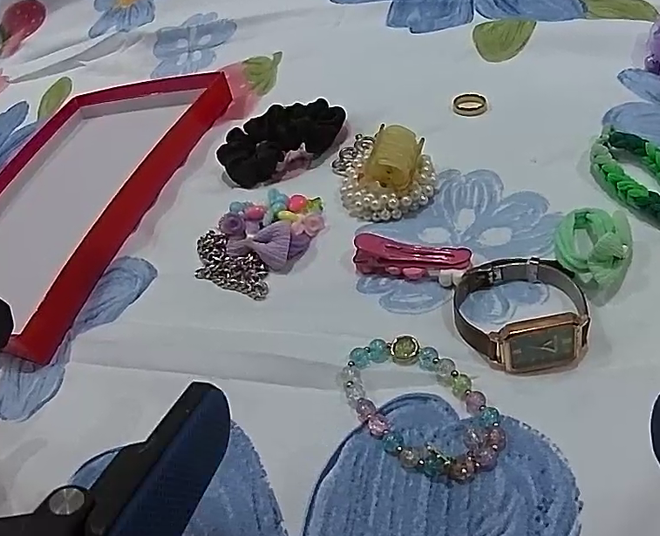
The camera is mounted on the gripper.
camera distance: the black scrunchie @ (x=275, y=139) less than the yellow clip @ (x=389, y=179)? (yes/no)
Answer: no
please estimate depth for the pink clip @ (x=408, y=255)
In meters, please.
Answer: About 0.262 m from the camera.
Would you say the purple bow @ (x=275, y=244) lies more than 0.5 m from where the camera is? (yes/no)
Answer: no
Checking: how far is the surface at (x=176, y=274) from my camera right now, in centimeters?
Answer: Close to 31.1 cm.
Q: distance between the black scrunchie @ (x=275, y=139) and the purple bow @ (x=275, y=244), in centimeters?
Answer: Best guess: 9.5 cm.
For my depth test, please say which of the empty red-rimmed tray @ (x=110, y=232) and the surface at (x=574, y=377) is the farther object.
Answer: It's the empty red-rimmed tray @ (x=110, y=232).
